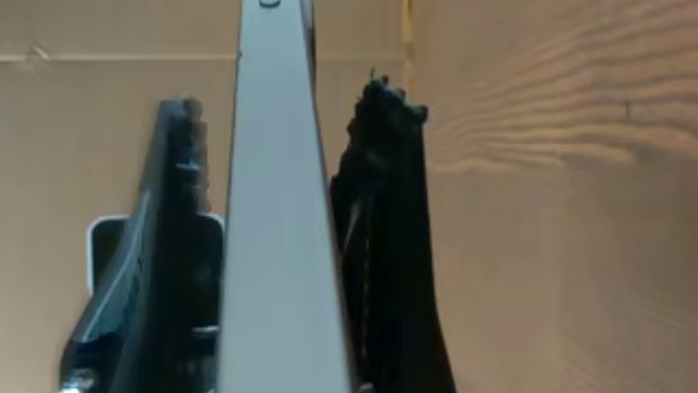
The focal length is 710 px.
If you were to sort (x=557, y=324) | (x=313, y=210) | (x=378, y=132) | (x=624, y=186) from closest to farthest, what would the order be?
1. (x=313, y=210)
2. (x=378, y=132)
3. (x=624, y=186)
4. (x=557, y=324)

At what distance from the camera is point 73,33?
2.450 ft

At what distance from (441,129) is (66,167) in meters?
0.405

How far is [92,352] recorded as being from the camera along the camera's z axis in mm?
138

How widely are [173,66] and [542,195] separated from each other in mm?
450

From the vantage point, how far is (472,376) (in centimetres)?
61.0

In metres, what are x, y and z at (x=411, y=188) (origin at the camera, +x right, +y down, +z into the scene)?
(0.010, -0.001, 0.116)

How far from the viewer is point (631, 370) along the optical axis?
37.3cm

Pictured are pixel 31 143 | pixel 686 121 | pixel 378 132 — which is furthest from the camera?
pixel 31 143

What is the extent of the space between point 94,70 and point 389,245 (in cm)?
71.3

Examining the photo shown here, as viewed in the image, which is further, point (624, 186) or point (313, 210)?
point (624, 186)

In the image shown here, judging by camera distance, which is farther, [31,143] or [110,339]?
[31,143]

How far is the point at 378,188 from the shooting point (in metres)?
0.116

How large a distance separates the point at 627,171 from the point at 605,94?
4.6cm

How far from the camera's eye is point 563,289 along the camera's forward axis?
444 mm

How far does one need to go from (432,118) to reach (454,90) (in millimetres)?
66

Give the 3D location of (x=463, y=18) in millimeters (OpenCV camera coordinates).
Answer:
(96, -152, 617)

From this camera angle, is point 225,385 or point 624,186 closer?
point 225,385

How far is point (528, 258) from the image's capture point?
493mm

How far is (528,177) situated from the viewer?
49.2cm

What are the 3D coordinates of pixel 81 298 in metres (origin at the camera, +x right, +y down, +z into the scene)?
(-0.297, 0.113, 0.761)

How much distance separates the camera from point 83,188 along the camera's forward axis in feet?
2.477
